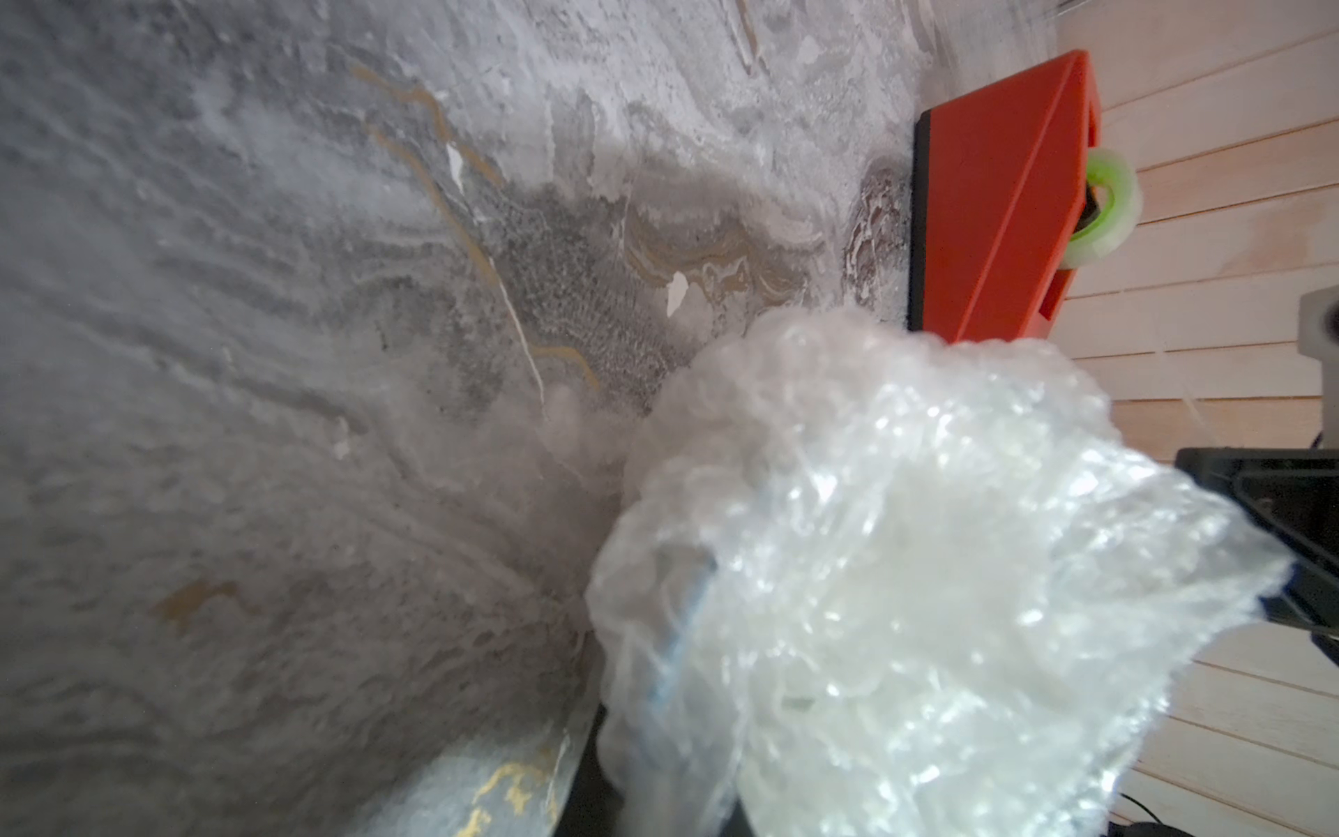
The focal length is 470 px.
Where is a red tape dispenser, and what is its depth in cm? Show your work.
Position in the image: (1000, 202)
Endpoints: (913, 193), (1141, 201)
Size in pixels = √((1141 - 913)² + (201 - 193)²) = 228 px
True size ≈ 11.1 cm
Depth = focal length × true size / size in pixels = 470 × 11.1 / 228 = 22.9 cm
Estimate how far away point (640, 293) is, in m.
0.123
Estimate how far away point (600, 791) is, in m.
0.063
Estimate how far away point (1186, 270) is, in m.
0.507
